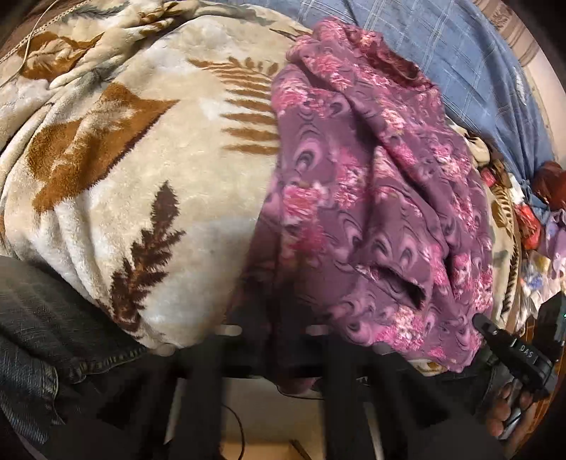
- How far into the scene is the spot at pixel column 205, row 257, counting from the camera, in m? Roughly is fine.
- 0.13 m
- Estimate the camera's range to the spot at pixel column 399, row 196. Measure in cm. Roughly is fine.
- 12 cm
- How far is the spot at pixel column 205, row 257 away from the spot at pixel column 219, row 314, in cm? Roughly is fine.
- 4 cm
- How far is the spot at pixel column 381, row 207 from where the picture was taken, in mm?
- 119 mm
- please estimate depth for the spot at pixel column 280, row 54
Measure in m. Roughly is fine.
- 0.22 m
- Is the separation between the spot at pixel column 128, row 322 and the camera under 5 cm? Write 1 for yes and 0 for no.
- 0
